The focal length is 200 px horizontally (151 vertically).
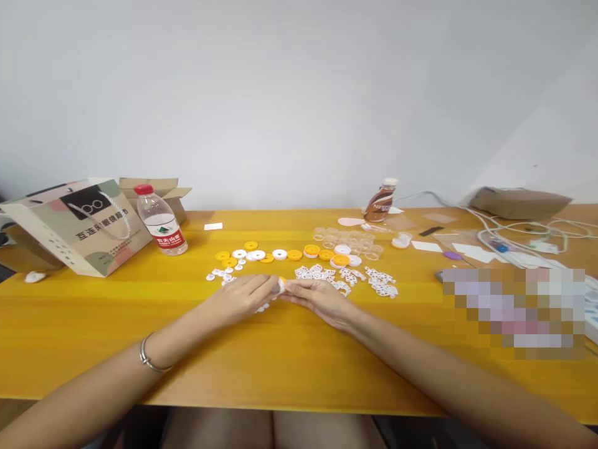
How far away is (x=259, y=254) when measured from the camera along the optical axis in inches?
17.87

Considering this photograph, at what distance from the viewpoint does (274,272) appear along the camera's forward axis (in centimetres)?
41.9

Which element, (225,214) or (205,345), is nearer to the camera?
(205,345)

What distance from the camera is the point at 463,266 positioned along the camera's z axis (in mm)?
500

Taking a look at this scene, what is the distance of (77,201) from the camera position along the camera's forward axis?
0.922ft

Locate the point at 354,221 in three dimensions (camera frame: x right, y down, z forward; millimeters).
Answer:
(157, -13, 629)

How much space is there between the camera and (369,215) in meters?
0.651

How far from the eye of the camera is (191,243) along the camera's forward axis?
488 mm

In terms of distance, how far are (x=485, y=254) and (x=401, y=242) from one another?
176mm

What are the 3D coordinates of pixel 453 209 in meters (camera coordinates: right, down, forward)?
(0.490, -0.065, 0.756)

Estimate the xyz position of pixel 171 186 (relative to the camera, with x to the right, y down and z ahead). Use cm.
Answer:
(-38.5, -15.4, 53.2)

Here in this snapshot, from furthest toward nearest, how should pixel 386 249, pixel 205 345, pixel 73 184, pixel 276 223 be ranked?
1. pixel 276 223
2. pixel 386 249
3. pixel 73 184
4. pixel 205 345

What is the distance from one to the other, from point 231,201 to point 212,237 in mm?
863

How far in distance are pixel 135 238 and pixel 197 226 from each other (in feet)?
0.569

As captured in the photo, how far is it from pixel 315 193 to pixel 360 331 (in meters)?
1.082

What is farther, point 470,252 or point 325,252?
point 470,252

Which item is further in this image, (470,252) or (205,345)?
(470,252)

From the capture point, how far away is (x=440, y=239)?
1.924 feet

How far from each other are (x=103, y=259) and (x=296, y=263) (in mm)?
418

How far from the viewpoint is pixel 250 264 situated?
428 millimetres

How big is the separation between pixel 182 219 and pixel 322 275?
0.471 metres

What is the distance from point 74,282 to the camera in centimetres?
32.6

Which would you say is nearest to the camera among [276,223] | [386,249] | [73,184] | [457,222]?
[73,184]
